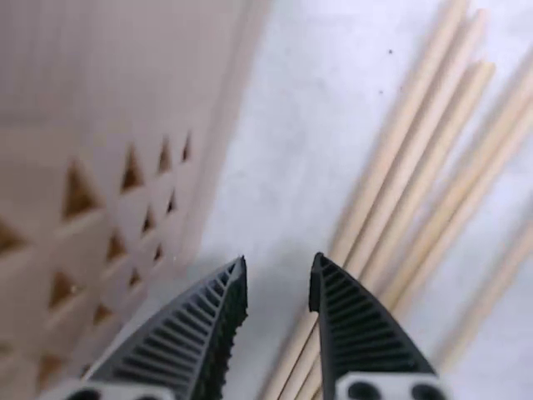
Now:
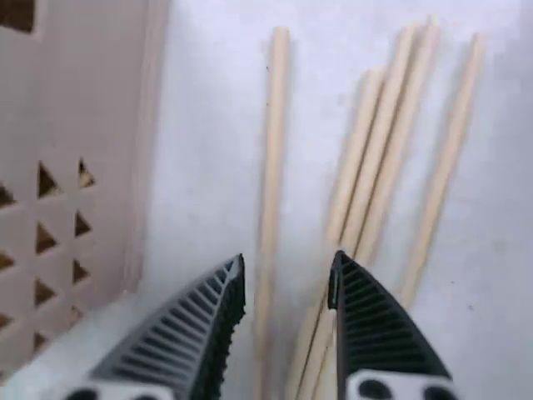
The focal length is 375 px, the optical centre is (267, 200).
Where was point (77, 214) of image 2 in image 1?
[172, 196]
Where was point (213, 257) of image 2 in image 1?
[280, 248]
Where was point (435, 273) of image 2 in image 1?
[516, 297]
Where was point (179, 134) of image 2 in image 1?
[267, 106]
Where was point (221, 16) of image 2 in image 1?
out of view
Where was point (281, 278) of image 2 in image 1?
hidden
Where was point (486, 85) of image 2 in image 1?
out of view
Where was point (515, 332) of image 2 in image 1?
out of view
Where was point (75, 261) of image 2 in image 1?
[157, 248]
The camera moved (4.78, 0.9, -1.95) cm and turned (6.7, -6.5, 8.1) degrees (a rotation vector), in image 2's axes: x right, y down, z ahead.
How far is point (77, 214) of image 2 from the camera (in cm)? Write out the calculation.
Match in image 1: (172, 196)
Lens distortion: small
Without the rotation = (172, 196) rotated by (-6.7, 6.5, -8.1) degrees = (219, 250)
Disparity in x = 219 - 77 = 142 px
Pixels from centre = 219 - 267 = -48 px
Depth = (focal length * move right - pixels from centre * move ahead) / disparity = (375 * 4.78 - (-48) * (-1.95)) / 142 = (1792.5 - 93.6) / 142 = 1698.9 / 142 = 12.0 cm
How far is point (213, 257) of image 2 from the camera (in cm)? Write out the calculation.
Match in image 1: (280, 248)
Lens distortion: small
Without the rotation = (280, 248) rotated by (-6.7, 6.5, -8.1) degrees = (334, 289)
Disparity in x = 334 - 213 = 121 px
Pixels from centre = 334 - 267 = 67 px
Depth = (focal length * move right - pixels from centre * move ahead) / disparity = (375 * 4.78 - 67 * (-1.95)) / 121 = (1792.5 - (-130.65)) / 121 = 1923.15 / 121 = 15.9 cm
